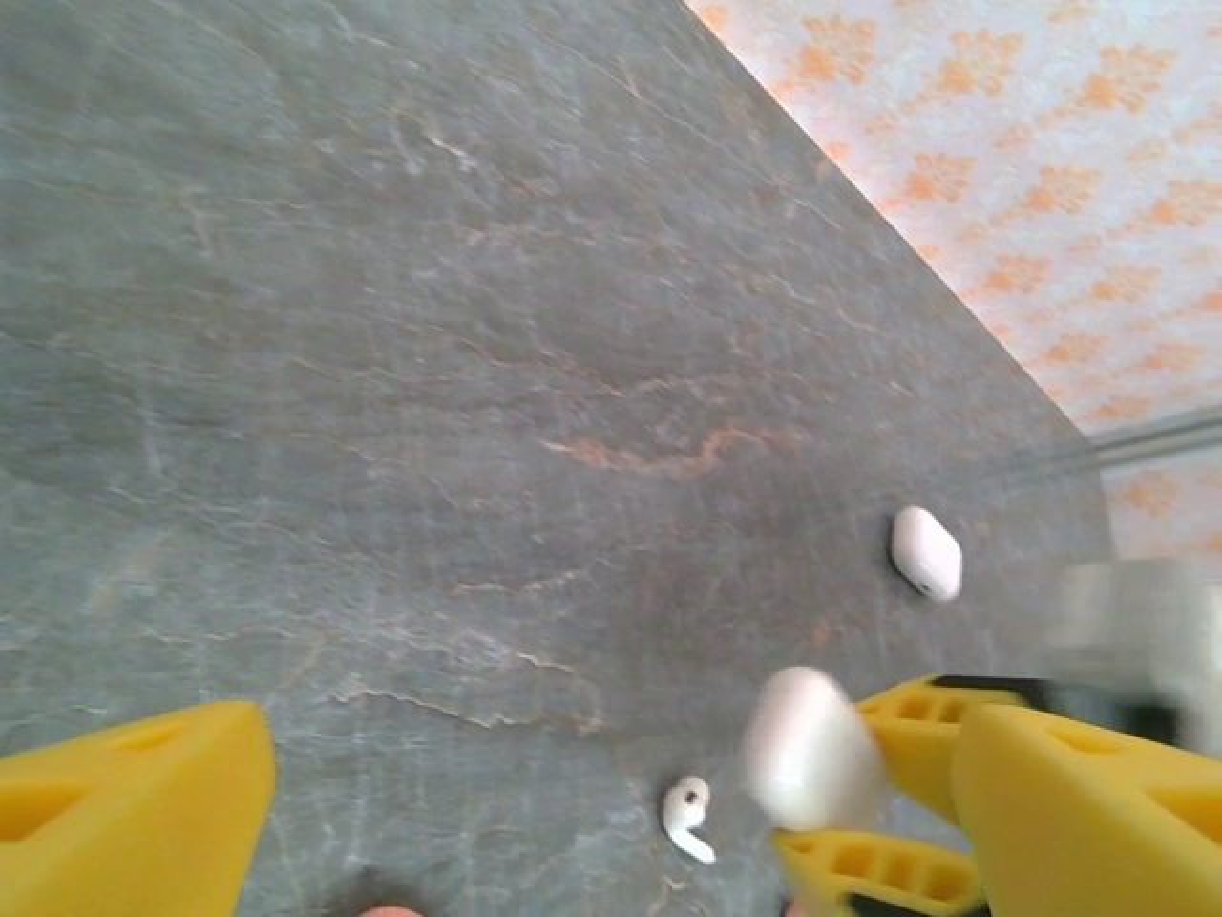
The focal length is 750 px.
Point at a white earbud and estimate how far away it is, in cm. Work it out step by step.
Location: (686, 816)
Endpoints: (683, 778), (689, 854)
Span in pixels = sqrt((689 - 683)^2 + (854 - 778)^2) = 76 px
Real span ≈ 2.8 cm
Distance from the camera = focal length * real span / span in pixels = 750 * 2.8 / 76 = 27.6 cm
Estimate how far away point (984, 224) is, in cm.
60.6
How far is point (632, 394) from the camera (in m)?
0.33
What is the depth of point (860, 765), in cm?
23.2
